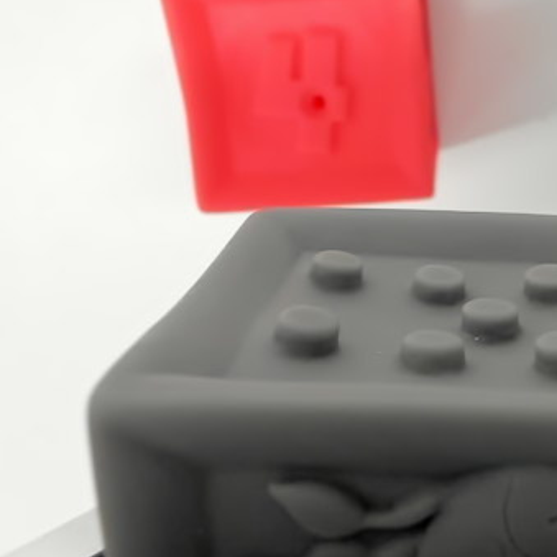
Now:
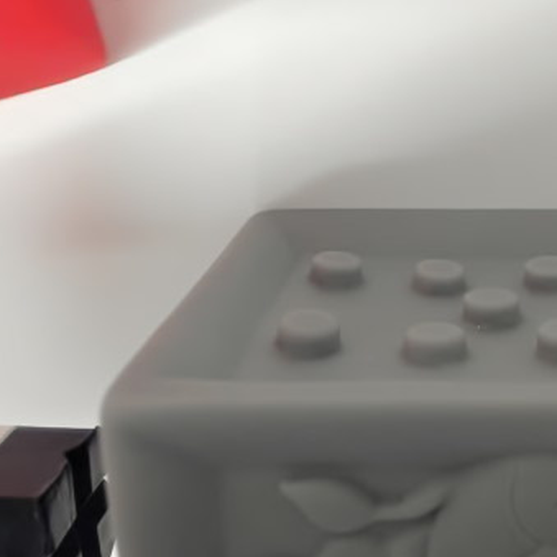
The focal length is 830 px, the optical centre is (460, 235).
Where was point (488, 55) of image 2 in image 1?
out of view
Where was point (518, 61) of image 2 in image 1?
out of view
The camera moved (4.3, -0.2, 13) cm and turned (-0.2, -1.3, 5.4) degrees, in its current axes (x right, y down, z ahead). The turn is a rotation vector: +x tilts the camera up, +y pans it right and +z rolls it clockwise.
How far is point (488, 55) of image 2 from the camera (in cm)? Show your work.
Same point in image 1: out of view, so can't triangulate
Estimated depth ≈ 10.9 cm
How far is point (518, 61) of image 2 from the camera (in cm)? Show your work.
Same point in image 1: out of view, so can't triangulate
Estimated depth ≈ 10.9 cm
